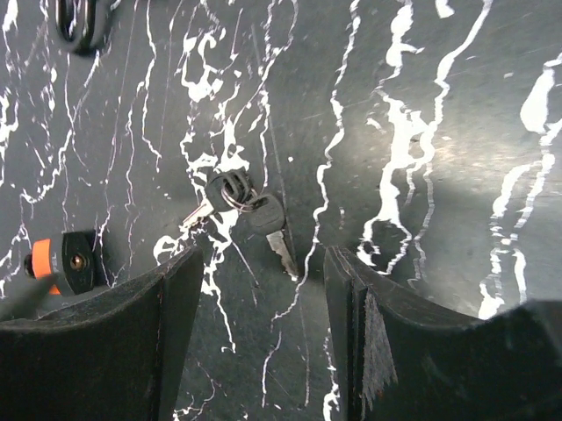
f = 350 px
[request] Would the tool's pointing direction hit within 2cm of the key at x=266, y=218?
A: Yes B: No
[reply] B
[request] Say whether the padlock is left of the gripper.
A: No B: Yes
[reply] B
